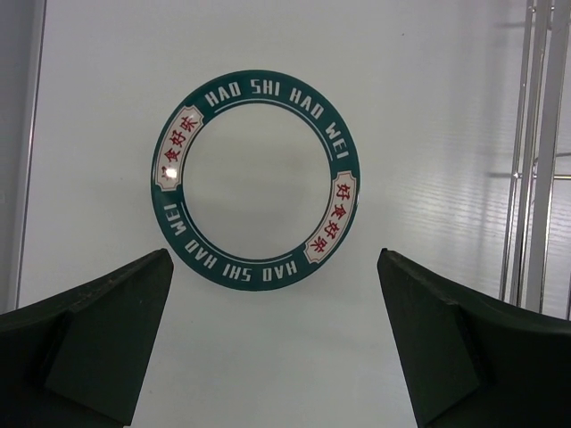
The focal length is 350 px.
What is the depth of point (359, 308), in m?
0.287
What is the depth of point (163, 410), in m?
0.337
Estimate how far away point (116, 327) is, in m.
0.103
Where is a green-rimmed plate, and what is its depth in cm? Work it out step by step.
Location: (254, 178)
Endpoints: (255, 70), (255, 290)
Size in pixels = 290 - 70 = 220 px
Physical size ≈ 18.1 cm
Distance = focal length * physical size / size in pixels = 350 * 18.1 / 220 = 28.8 cm
